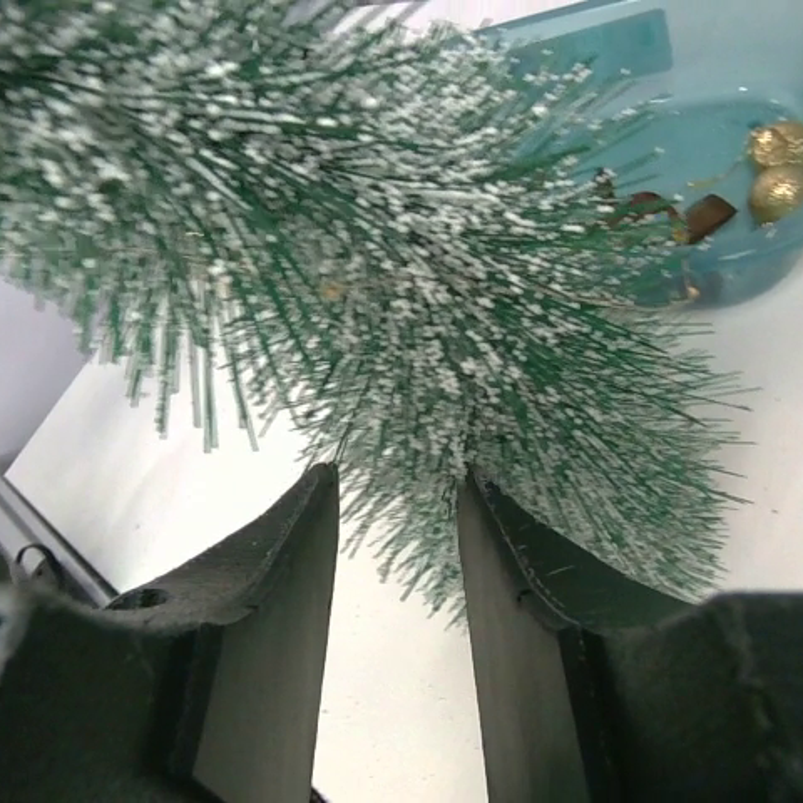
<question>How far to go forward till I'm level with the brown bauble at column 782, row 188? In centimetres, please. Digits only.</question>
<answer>27.2</answer>
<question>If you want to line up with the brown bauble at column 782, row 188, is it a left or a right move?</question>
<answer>right</answer>
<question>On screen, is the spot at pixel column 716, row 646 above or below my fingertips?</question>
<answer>below</answer>
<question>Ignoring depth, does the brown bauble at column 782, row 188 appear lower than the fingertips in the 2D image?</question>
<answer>no</answer>
